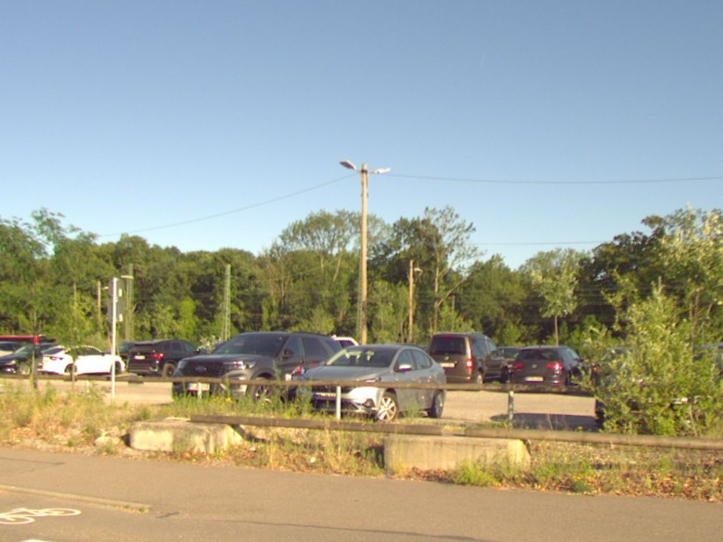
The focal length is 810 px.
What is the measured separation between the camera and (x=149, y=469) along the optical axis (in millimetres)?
10173

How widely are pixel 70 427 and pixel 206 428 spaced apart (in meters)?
3.62

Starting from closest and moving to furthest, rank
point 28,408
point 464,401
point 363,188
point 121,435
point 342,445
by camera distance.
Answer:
point 342,445 < point 121,435 < point 28,408 < point 464,401 < point 363,188

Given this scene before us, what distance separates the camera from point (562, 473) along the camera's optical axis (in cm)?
844

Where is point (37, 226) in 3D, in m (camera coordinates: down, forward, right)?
(-0.90, 16.59, -6.73)

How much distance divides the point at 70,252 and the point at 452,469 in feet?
35.7

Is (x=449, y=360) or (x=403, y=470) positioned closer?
(x=403, y=470)

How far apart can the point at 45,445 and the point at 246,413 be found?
3.26 metres

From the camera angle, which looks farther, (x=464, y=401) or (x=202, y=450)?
(x=464, y=401)

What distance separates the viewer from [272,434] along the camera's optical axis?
1182cm

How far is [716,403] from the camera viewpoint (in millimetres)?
10163

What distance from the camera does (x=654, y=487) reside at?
26.0 ft

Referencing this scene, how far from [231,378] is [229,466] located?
503 cm

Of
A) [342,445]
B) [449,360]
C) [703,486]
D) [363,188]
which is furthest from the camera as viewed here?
[363,188]

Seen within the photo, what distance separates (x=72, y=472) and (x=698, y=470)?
7475 millimetres

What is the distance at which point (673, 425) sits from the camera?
1018 centimetres

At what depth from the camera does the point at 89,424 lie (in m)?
13.3

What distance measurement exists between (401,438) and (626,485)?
2.65 meters

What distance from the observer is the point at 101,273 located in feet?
56.1

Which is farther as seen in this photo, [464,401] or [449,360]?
[449,360]

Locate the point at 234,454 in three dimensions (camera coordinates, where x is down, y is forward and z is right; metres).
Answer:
(2.48, 11.00, -1.77)

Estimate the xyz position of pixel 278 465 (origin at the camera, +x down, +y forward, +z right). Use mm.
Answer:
(2395, 10024, -1054)

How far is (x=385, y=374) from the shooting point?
47.4ft
